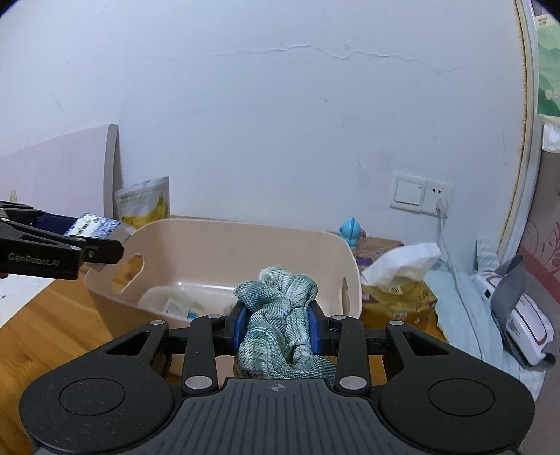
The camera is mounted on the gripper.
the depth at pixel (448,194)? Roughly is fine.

The depth is 56 cm.

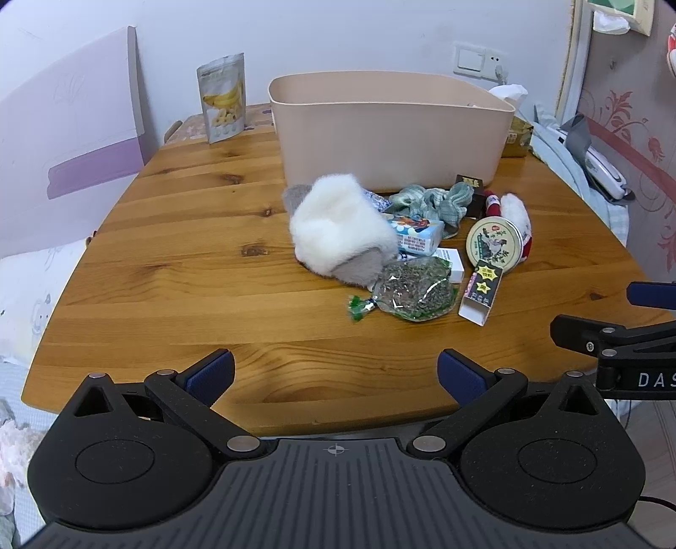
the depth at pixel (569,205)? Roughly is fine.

The depth is 37 cm.

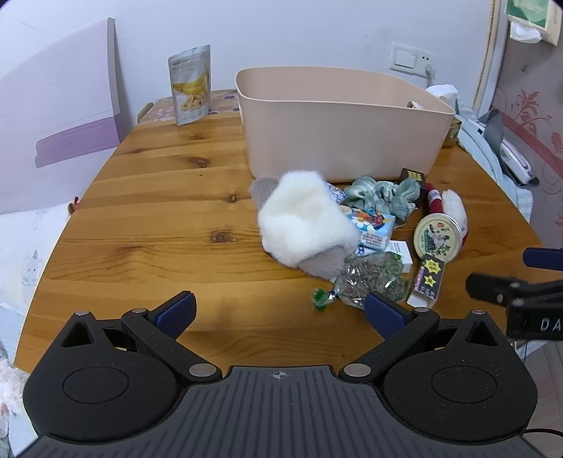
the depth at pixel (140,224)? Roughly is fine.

The depth is 28 cm.

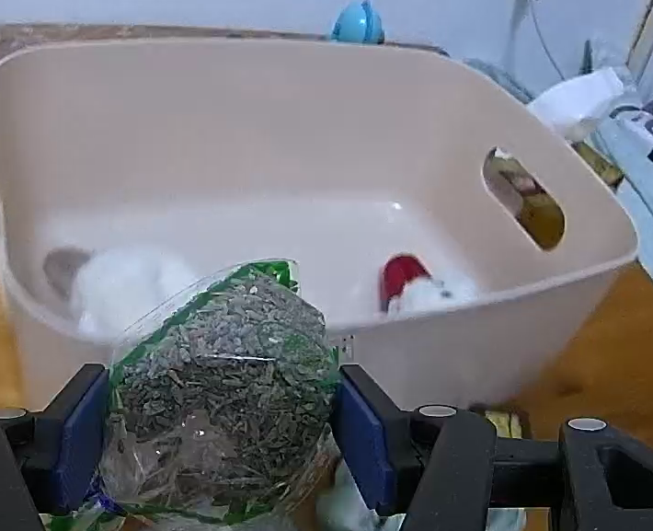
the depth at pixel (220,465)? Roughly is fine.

The depth is 13 cm.

